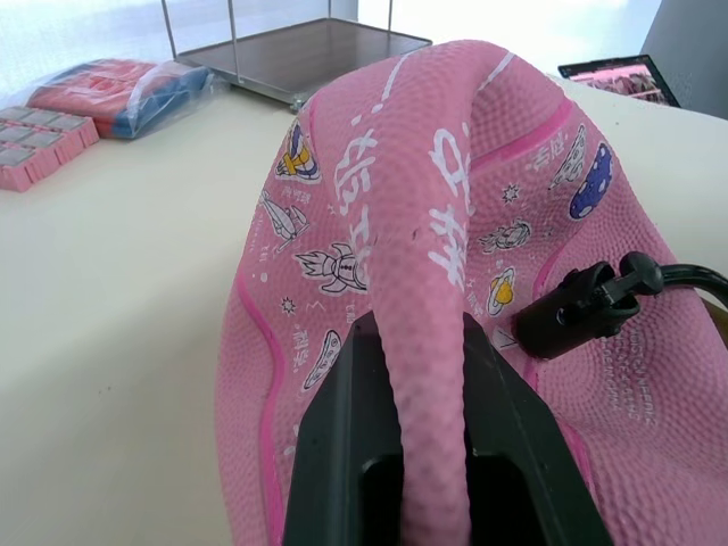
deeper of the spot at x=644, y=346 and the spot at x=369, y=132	the spot at x=644, y=346
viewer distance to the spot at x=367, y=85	9.0 centimeters
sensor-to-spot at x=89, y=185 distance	32.3 centimeters
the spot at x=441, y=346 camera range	6.0 centimeters
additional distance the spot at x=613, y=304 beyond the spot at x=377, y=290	4.5 centimeters
